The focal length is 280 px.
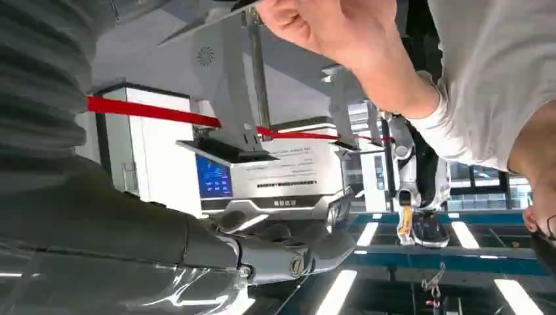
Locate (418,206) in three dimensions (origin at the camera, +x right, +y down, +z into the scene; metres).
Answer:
(0.795, 0.266, 1.599)

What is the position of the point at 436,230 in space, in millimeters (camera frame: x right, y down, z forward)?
(1014, 452, 1801)

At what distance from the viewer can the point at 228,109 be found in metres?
1.279

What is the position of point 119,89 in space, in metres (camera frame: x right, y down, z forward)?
(-1.609, -0.708, 2.862)

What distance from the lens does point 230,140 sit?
1.291 metres

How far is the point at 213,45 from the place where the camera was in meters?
1.281

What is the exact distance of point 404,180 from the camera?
158.5 cm

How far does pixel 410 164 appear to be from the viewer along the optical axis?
1.579 meters

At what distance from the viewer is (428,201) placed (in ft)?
5.369

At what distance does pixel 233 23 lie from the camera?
4.434 ft

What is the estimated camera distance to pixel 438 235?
5.792 feet

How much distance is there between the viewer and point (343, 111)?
3.208 m
